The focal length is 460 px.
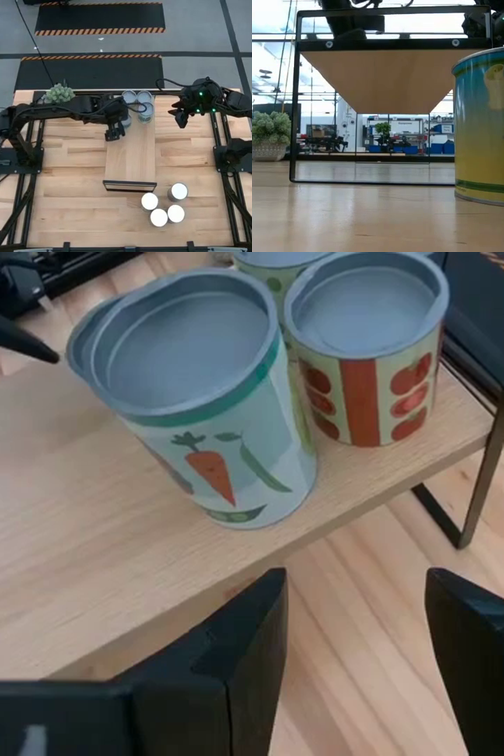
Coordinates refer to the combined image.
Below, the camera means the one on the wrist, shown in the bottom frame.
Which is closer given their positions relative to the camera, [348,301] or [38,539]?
[348,301]

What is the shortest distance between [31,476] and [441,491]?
0.278 metres

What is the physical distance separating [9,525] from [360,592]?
0.727ft

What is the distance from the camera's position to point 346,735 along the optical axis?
0.285 metres

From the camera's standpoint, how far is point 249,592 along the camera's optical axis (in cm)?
9.1

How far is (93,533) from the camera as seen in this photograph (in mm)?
235

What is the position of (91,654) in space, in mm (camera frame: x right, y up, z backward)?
(-68, -65, -207)

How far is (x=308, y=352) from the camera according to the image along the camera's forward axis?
173mm

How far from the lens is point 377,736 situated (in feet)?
0.917

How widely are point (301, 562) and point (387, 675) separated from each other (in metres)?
0.103

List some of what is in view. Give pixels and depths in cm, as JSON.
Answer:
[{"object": "black metal leg", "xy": [487, 466], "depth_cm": 22.3}, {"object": "carrot-printed can", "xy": [205, 399], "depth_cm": 13.6}, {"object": "tomato-printed can", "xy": [368, 343], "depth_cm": 17.5}]

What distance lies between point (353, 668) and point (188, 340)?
0.238 meters

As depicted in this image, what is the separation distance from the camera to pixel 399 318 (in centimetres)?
17.6

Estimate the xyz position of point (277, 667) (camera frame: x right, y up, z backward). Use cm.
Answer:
(0.5, -3.3, -9.1)

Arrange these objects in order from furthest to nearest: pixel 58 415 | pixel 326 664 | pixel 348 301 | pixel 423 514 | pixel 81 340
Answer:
pixel 423 514 > pixel 326 664 > pixel 58 415 > pixel 348 301 > pixel 81 340

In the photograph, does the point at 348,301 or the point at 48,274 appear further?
the point at 48,274

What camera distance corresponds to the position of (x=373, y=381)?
0.171 m

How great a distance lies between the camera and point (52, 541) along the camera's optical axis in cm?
24.0
